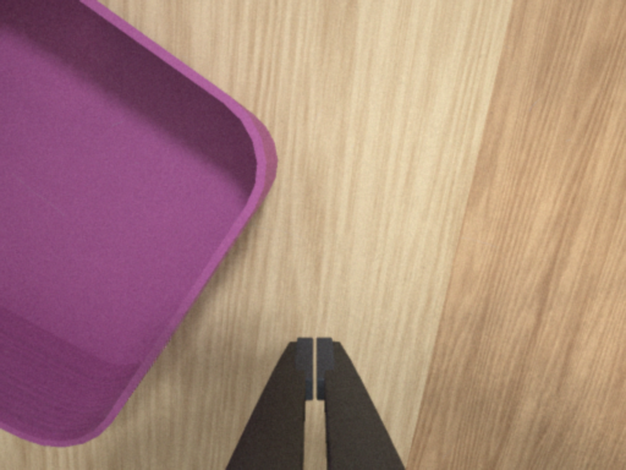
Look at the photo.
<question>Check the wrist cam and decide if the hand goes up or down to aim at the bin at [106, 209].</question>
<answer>up</answer>
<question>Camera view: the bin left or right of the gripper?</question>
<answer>left</answer>
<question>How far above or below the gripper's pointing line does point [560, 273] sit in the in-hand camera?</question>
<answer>0.3 inches up</answer>
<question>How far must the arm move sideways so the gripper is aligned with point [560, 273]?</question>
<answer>5.7 inches right</answer>
